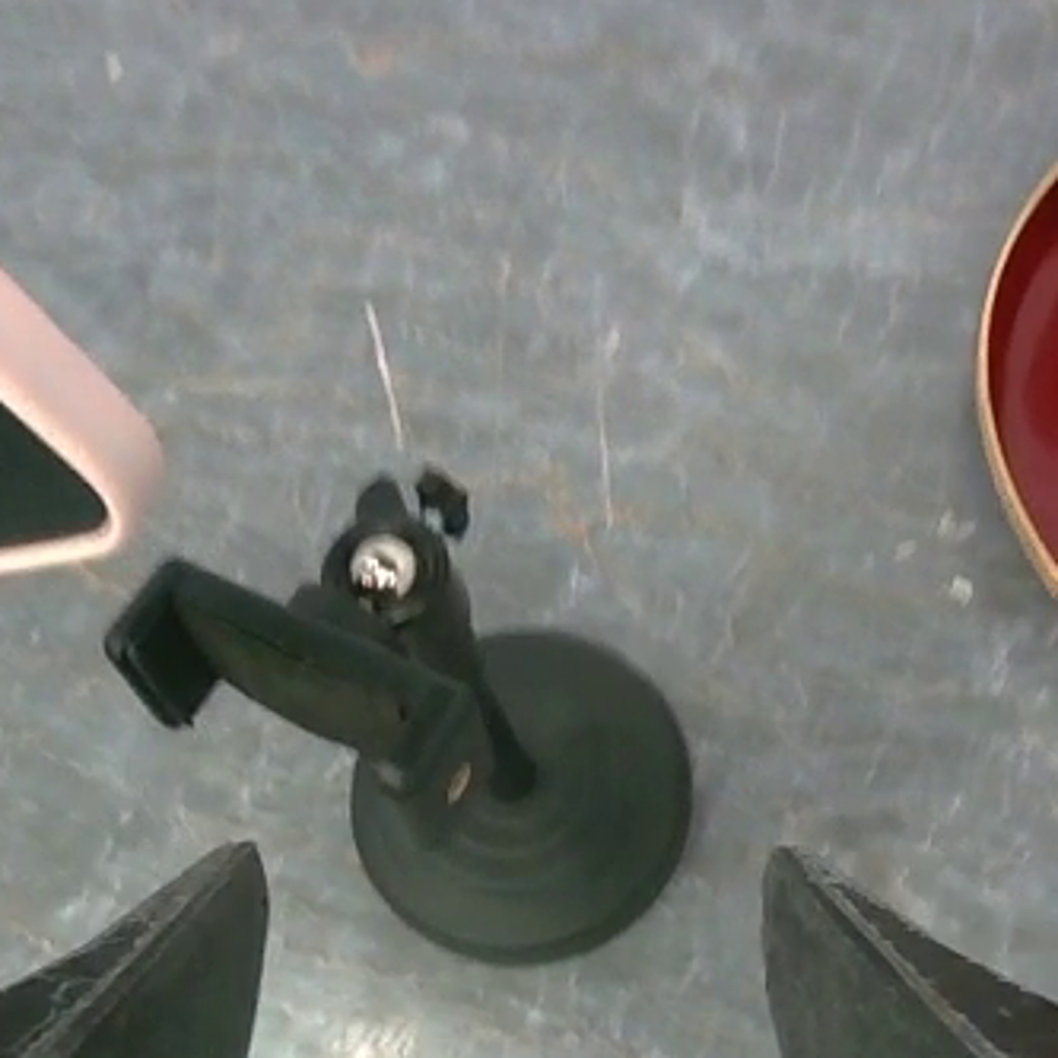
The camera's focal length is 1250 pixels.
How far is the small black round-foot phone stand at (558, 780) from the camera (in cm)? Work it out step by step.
Real span ~ 11.1 cm
Edge pixels: (414, 928), (653, 683)
Apparent span = sqrt((653 - 414)**2 + (928 - 683)**2) = 342 px
Depth = focal length * real span / apparent span = 1250 * 11.1 / 342 = 40.6 cm
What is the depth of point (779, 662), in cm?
41.7
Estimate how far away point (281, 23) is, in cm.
56.5
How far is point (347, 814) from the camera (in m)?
0.423
